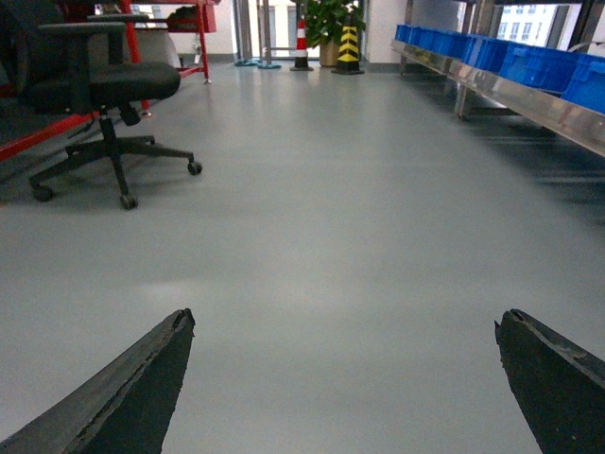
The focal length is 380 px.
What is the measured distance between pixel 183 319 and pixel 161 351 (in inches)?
0.53

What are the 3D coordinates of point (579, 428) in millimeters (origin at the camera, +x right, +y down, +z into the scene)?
(52, 37, 72)

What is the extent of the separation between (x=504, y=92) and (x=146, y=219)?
62.15 inches

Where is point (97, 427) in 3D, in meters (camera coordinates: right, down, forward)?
(-0.037, 0.034, 0.067)

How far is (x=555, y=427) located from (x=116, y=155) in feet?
5.558

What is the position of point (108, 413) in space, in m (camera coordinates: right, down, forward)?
(-0.037, 0.033, 0.069)

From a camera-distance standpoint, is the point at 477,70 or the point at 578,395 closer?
the point at 578,395

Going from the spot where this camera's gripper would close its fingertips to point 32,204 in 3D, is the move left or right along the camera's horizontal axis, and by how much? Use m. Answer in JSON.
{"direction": "left", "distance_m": 1.070}

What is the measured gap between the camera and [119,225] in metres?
1.308

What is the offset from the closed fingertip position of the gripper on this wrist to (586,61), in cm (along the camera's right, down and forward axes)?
(92.1, -60.5, 115.2)

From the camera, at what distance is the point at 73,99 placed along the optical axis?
124.4 cm

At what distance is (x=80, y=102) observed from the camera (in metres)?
1.251

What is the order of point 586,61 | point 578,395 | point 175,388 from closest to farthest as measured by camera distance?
point 578,395 < point 175,388 < point 586,61

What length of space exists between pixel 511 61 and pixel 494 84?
12.7 cm

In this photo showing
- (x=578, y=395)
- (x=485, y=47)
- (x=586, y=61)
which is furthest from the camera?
(x=485, y=47)

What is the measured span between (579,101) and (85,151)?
6.098 ft

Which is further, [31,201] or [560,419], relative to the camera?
[31,201]

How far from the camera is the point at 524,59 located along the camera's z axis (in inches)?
60.49

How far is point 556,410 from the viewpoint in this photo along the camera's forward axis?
0.256 ft

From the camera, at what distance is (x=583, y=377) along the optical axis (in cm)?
7.0

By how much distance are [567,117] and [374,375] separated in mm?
1094

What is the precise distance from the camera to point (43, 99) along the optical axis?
1265 mm

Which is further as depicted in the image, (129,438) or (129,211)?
(129,211)

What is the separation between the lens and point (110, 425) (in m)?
0.070

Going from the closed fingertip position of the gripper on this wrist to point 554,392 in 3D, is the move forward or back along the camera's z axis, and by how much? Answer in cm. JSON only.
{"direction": "back", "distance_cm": 2.3}

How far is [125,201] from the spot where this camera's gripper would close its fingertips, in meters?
1.466

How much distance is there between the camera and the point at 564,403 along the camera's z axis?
0.075 metres
